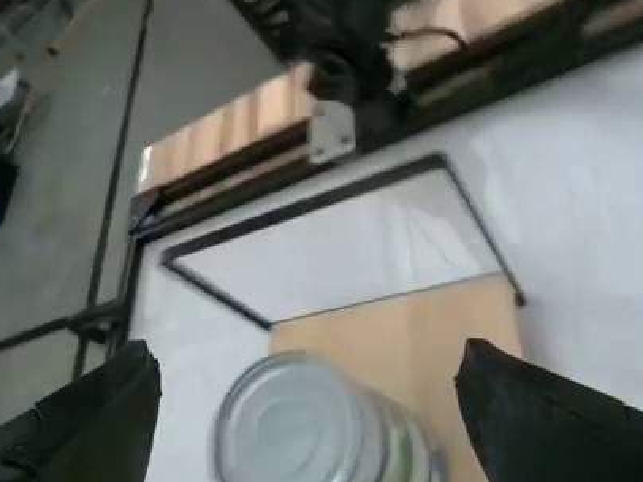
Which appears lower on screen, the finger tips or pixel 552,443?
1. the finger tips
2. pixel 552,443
2
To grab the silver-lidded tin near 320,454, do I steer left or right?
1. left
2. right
2
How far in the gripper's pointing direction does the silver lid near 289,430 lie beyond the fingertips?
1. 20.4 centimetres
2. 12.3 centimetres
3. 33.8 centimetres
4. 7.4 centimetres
2
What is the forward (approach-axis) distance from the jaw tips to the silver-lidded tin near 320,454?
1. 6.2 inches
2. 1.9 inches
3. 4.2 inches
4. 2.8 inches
3
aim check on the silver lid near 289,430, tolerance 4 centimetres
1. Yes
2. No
2
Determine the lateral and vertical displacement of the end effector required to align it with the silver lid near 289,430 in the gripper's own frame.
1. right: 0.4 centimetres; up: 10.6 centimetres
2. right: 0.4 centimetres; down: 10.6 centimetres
2
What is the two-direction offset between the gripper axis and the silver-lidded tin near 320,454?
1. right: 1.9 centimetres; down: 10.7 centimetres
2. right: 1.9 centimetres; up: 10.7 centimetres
1
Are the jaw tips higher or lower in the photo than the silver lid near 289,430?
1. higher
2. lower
1
